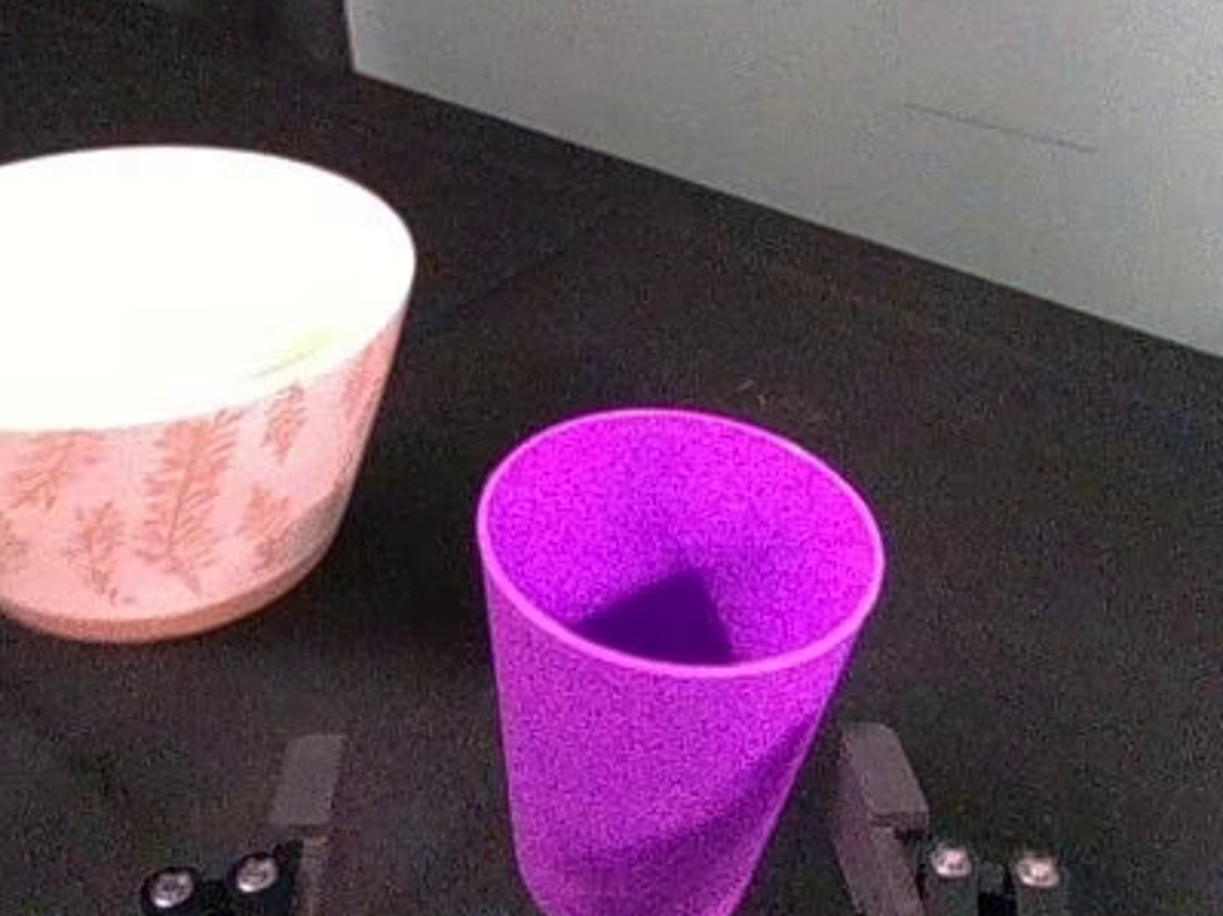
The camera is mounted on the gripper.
In reality, the cup at (681, 571) is 0.053 m wide.
The object referred to as the cup at (681, 571) is roughly 0.093 m long.
Between the cup at (681, 571) and the leaf-patterned bowl, the greater distance from the camera belongs to the leaf-patterned bowl.
